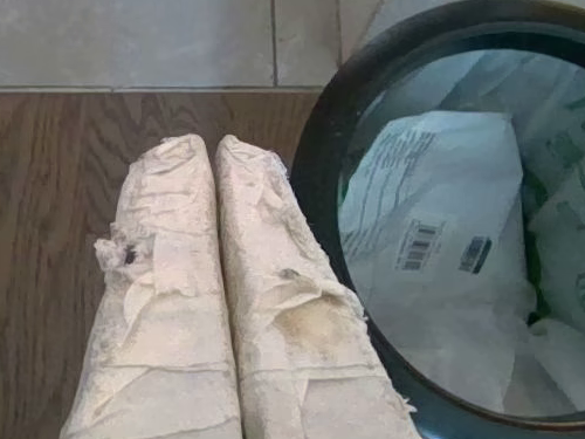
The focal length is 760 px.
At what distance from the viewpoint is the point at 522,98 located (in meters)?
0.446

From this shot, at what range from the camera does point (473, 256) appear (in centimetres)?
51.1

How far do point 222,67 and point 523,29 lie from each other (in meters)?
0.377

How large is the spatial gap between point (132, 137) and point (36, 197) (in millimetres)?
103

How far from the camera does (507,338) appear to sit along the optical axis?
20.03 inches

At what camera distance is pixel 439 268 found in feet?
1.666

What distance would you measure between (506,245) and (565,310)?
53 millimetres

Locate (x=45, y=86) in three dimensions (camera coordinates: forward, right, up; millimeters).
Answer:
(671, -231, 125)

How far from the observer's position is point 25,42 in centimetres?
67.6

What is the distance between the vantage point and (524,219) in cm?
52.7

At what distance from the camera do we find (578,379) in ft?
1.453

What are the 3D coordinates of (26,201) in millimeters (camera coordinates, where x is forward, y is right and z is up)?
(645, -239, 16)

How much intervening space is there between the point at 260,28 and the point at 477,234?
0.324 meters

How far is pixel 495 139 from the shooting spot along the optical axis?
478 mm

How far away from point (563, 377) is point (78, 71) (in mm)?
472

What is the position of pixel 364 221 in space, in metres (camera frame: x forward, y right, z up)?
(0.461, 0.039, -0.001)

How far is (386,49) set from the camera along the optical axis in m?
0.354
